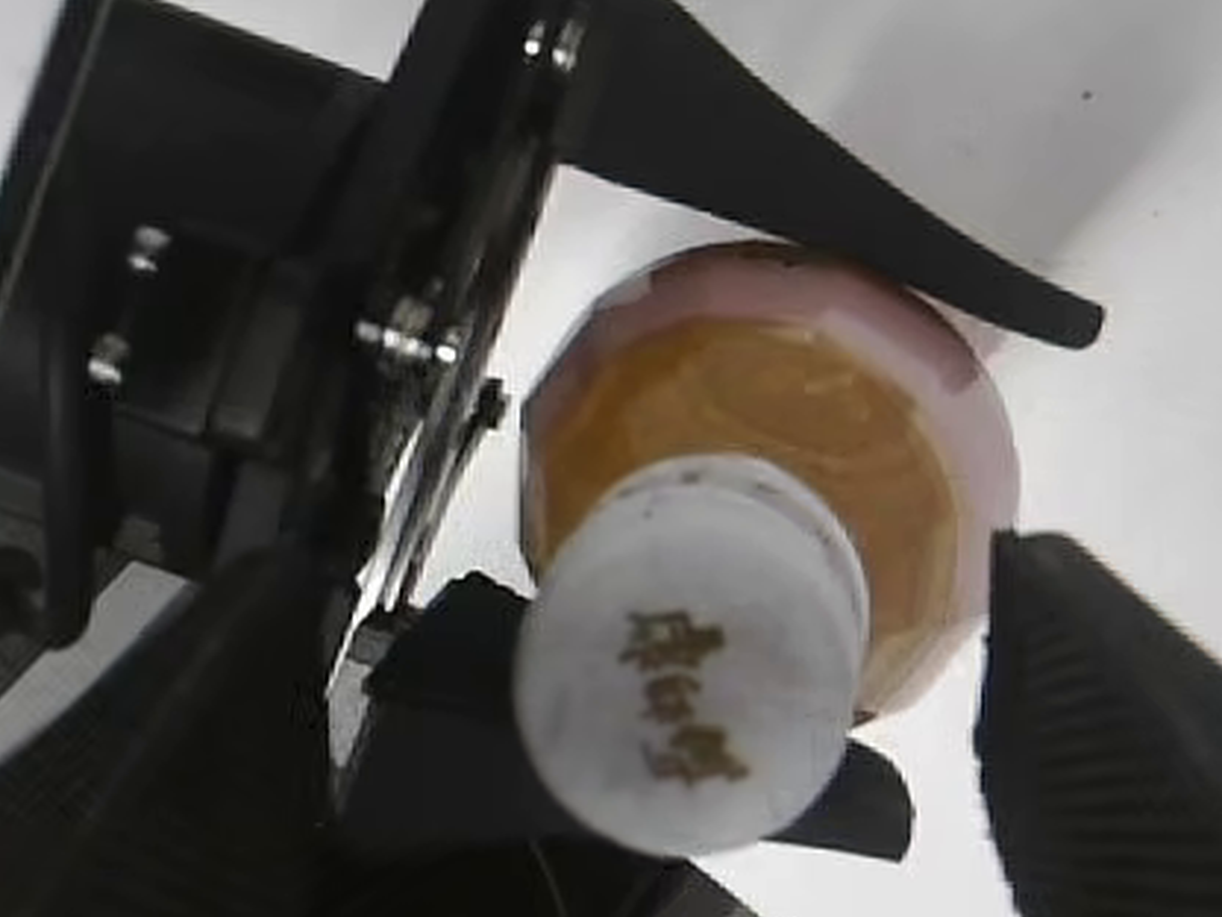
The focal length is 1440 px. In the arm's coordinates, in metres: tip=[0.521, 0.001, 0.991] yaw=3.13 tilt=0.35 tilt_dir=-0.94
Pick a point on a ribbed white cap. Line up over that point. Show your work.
Ribbed white cap: at (694, 636)
Where the gripper would land: (657, 648)
Offset right in the image ≈ 0.004 m
Offset up in the image ≈ 0.004 m
Image right, in the arm's axes = (cos(yaw), sin(yaw)) = (cos(3.13), sin(3.13)) = (-1.000, 0.012)
Image up, in the arm's axes = (-sin(yaw), cos(yaw)) = (-0.012, -1.000)
Move = offset right × image right + offset up × image up = 0.004 × (-1.000, 0.012) + 0.004 × (-0.012, -1.000) = (-0.004, -0.004) m
Target = tip + move = (0.521, 0.001) + (-0.004, -0.004) = (0.517, -0.003) m
Distance to move = √((-0.004)² + (-0.004)²) = 0.006 m
Lined up before moving (within 0.02 m)? 0.006 < 0.02, so yes
